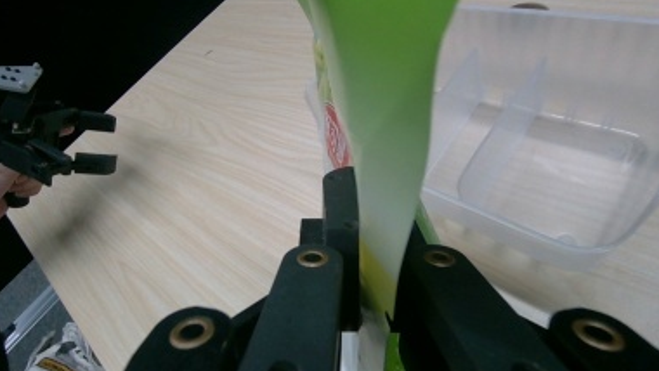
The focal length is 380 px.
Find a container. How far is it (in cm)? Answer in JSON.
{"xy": [561, 167], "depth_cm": 28.8}
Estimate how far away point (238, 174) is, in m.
0.422
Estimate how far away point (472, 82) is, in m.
0.325
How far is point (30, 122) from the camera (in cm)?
39.4
